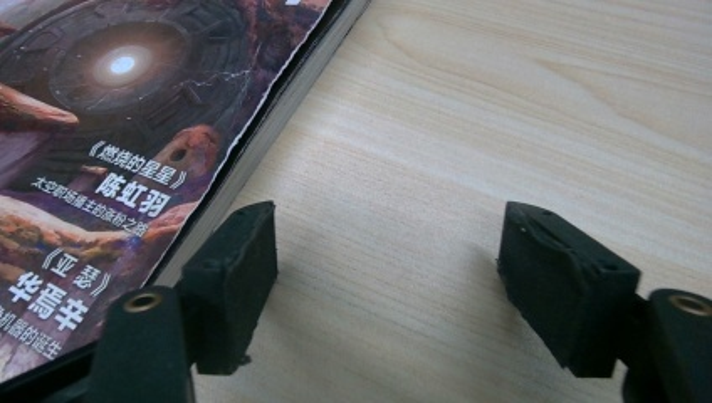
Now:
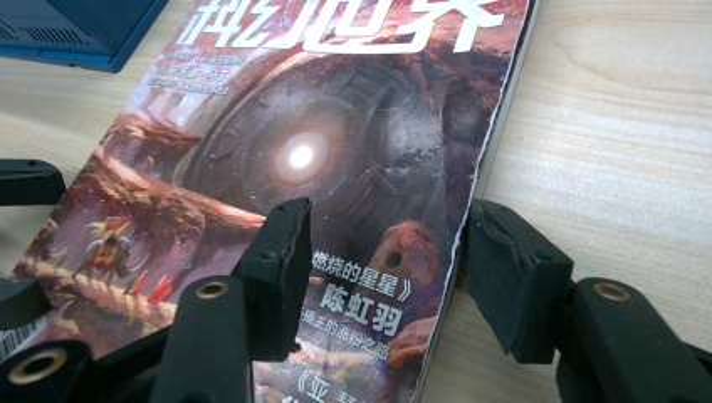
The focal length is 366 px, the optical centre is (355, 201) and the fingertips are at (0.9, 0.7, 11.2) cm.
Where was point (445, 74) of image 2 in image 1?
[273, 18]
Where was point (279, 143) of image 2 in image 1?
[104, 50]
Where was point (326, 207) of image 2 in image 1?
[131, 109]
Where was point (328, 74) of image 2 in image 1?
[173, 2]
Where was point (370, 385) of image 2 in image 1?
[118, 259]
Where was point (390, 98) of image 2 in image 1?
[221, 29]
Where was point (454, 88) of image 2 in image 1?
[276, 29]
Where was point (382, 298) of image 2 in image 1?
[156, 185]
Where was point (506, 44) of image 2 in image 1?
[323, 2]
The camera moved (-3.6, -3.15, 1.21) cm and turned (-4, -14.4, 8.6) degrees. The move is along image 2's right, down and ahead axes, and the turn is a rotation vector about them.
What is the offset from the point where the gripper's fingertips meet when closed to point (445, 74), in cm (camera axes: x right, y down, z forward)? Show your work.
Match in image 1: (273, 18)
Lens distortion: small
Without the rotation = (273, 18) rotated by (4, 14.4, -8.6) degrees = (336, -1)
Parallax in x = 336 - 445 = -109 px
Pixels from centre = 336 - 355 = -19 px
Depth = (focal length * move right - pixels from centre * move ahead) / parallax = (366 * (-3.6) - (-19) * 1.21) / (-109) = (-1317.6 - (-22.99)) / (-109) = -1294.61 / (-109) = 11.9 cm
Right of the camera = (x - centre x) * depth / focal length = (445 - 355) * 11.9 / 366 = 2.9 cm
Down from the camera = (y - centre y) * depth / focal length = (74 - 201) * 11.9 / 366 = -4.1 cm
From the fingertips = (right, down, depth) - fingertips = (2.9, -4.1, 11.9) - (0.9, 0.7, 11.2) = (2.0, -4.8, 0.7) cm
Would the fingertips close on that exact spot? no
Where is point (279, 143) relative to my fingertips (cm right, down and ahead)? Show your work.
Match in image 1: (104, 50)
Lens distortion: small
Without the rotation = (104, 50) rotated by (4, 14.4, -8.6) degrees = (198, 70)
Parallax in x = 198 - 279 = -81 px
Pixels from centre = 198 - 355 = -157 px
Depth = (focal length * move right - pixels from centre * move ahead) / parallax = (366 * (-3.6) - (-157) * 1.21) / (-81) = (-1317.6 - (-189.97)) / (-81) = -1127.63 / (-81) = 13.9 cm
Right of the camera = (x - centre x) * depth / focal length = (279 - 355) * 13.9 / 366 = -2.9 cm
Down from the camera = (y - centre y) * depth / focal length = (143 - 201) * 13.9 / 366 = -2.2 cm
From the fingertips = (right, down, depth) - fingertips = (-2.9, -2.2, 13.9) - (0.9, 0.7, 11.2) = (-3.8, -2.9, 2.7) cm
Would the fingertips close on that exact spot? no
